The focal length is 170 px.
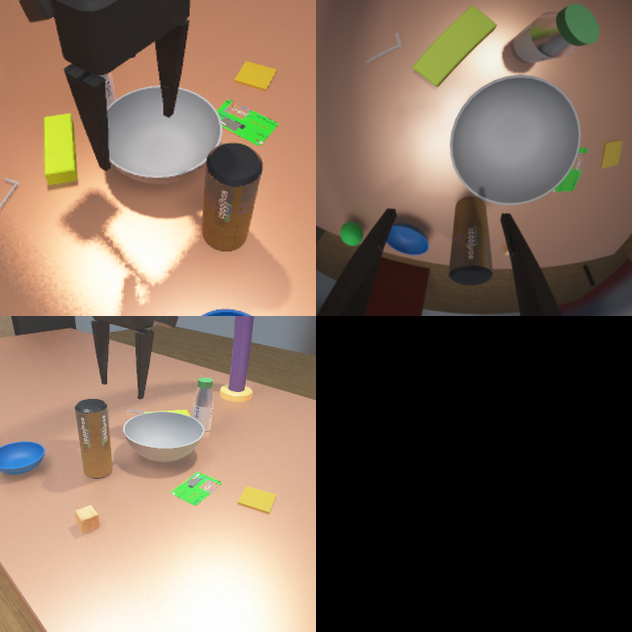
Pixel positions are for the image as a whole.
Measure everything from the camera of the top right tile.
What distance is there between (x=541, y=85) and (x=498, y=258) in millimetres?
382

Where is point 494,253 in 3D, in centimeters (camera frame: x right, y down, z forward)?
(5.3, 22.0, 35.3)

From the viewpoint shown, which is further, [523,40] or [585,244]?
[585,244]

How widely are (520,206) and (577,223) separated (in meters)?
0.176

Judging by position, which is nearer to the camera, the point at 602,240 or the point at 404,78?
the point at 404,78

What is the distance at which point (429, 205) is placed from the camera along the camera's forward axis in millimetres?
283

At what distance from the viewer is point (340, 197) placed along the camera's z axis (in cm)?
27.6

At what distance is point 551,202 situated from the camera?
293mm

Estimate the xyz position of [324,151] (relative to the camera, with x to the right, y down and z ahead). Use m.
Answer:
(-0.276, -0.012, 0.231)

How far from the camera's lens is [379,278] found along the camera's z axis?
1.451 metres

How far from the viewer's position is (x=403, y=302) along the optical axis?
50.85 inches

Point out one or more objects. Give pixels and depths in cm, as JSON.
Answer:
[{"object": "bowl", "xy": [515, 139], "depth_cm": 23.4}, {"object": "can", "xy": [471, 243], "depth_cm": 18.7}, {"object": "block", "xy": [454, 45], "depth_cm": 16.0}, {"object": "tile", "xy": [611, 153], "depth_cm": 25.0}, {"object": "hex key", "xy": [388, 50], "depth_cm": 17.1}, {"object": "bottle", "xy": [555, 35], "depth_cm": 9.2}]

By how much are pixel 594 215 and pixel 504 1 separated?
450 mm

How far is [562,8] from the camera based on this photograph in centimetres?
15.4

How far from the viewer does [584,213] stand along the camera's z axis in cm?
31.6

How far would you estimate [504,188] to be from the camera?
0.762ft

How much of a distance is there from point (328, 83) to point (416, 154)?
0.194m

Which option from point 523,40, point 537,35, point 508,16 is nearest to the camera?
point 537,35
